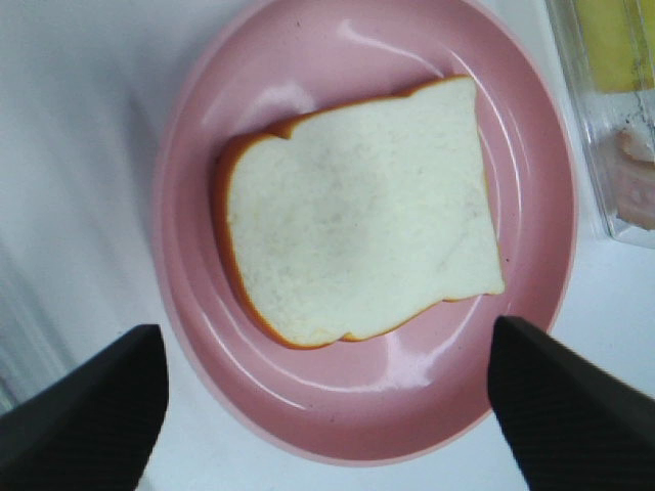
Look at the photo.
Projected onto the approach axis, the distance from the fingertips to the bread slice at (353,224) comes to 93 millimetres.
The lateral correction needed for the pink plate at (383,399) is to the right.
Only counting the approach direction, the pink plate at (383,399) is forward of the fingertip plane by 99 millimetres.
